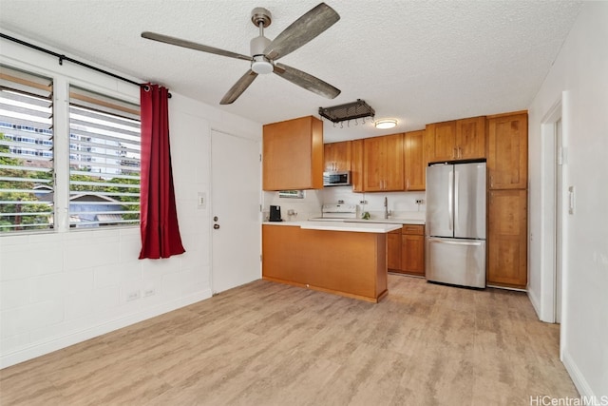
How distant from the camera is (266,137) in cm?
456

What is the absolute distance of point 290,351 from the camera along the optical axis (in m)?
2.34

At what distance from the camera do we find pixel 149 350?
235 centimetres

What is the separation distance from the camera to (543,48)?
230 centimetres

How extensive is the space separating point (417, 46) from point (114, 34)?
7.82 ft

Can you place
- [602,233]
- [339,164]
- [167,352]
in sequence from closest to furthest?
[602,233] → [167,352] → [339,164]

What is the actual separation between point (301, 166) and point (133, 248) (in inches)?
92.3

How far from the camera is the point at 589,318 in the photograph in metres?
1.68

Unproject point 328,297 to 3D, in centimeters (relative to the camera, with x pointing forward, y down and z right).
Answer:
(369, 124, 32)

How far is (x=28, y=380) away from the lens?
1.94 m

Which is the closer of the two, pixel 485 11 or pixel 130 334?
pixel 485 11

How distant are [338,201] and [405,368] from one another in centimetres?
430

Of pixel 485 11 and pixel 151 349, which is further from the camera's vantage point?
pixel 151 349

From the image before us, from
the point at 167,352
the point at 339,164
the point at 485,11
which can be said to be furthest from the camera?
the point at 339,164

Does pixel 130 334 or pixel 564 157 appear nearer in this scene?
pixel 564 157

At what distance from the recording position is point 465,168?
4020 millimetres

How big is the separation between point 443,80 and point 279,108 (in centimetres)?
199

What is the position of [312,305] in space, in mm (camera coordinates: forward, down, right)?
(3379, 1235, 97)

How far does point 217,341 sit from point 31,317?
1445 millimetres

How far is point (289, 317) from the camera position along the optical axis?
3.04m

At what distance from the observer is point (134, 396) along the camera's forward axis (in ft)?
5.82

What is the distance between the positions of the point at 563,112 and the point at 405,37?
1339mm

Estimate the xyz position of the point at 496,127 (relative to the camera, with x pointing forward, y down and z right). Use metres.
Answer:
(4.00, -1.07, 2.74)
